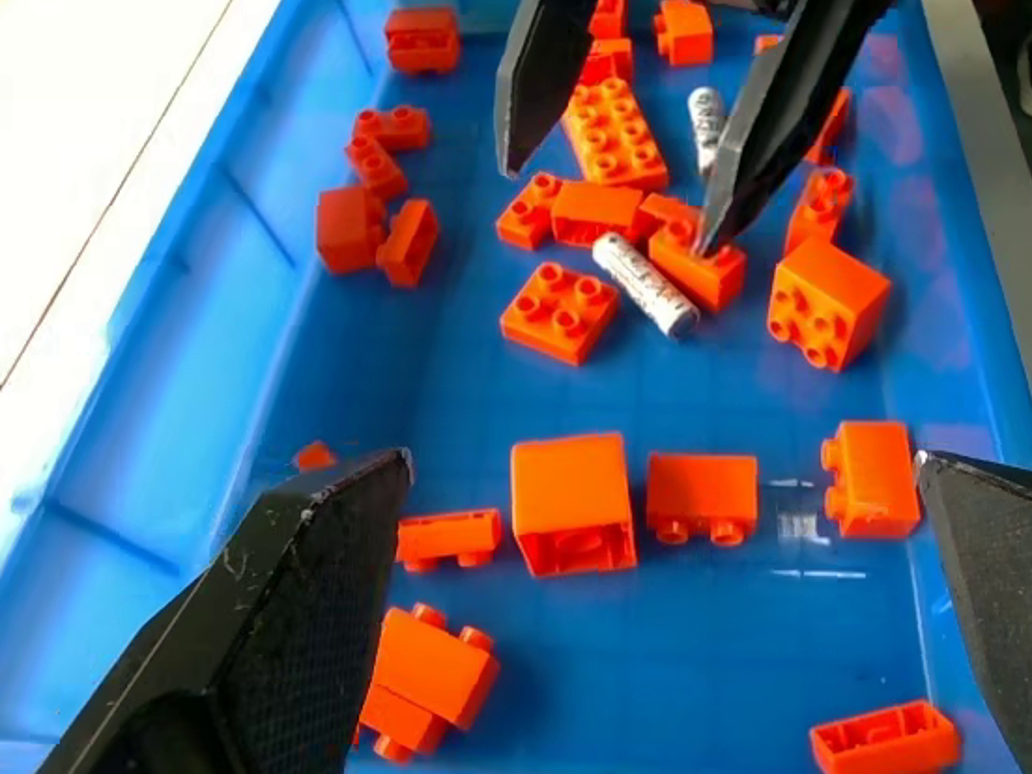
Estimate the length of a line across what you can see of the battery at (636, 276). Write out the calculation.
True size: about 4.5 cm
Opposite edges: (598, 238), (691, 331)
Size in pixels = sqrt((691 - 598)^2 + (331 - 238)^2) = 132 px
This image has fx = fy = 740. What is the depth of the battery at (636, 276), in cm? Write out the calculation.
Distance = focal length * true size / size in pixels = 740 * 4.5 / 132 = 25.2 cm
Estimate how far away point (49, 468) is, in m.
0.16
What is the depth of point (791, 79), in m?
0.16
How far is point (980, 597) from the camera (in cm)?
8.2
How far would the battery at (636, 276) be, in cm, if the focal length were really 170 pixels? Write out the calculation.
Distance = focal length * true size / size in pixels = 170 * 4.5 / 132 = 5.8 cm
